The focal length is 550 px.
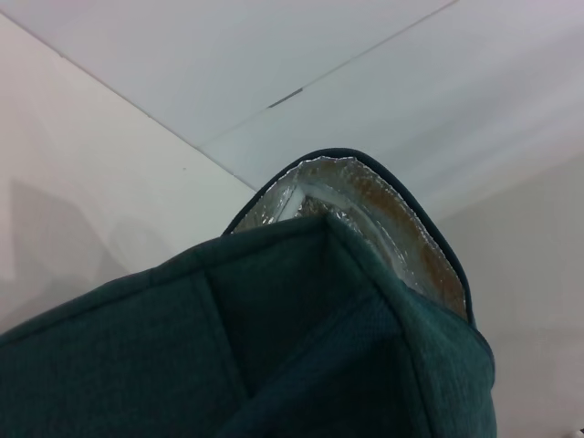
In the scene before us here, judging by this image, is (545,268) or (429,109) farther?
(545,268)

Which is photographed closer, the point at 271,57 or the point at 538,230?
the point at 271,57

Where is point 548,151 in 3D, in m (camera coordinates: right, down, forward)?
(0.640, -0.170, 1.368)

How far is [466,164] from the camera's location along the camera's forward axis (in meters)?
1.181

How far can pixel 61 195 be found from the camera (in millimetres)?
366

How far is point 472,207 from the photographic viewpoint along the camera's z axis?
161.1cm

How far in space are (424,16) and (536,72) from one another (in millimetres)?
354

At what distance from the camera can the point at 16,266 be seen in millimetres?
294

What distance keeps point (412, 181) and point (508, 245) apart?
0.610 metres

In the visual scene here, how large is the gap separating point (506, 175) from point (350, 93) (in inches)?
34.65

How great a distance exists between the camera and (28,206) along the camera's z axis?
0.329m

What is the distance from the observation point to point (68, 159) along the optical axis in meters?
0.396

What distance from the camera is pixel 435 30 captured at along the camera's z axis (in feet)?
2.066

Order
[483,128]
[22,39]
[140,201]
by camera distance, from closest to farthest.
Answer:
[22,39] < [140,201] < [483,128]

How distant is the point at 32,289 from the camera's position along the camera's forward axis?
297 millimetres

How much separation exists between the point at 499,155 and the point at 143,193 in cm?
94.6

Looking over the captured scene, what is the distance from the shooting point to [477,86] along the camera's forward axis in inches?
32.26

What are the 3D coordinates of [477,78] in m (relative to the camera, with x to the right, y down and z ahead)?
(0.270, -0.203, 0.792)

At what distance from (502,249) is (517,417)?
466 mm

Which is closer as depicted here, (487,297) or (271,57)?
(271,57)

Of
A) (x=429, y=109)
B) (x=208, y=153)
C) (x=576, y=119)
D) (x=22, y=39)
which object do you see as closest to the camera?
(x=22, y=39)

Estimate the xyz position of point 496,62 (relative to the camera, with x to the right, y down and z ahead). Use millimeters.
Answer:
(289, -219, 769)

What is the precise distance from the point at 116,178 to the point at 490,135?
0.810 metres
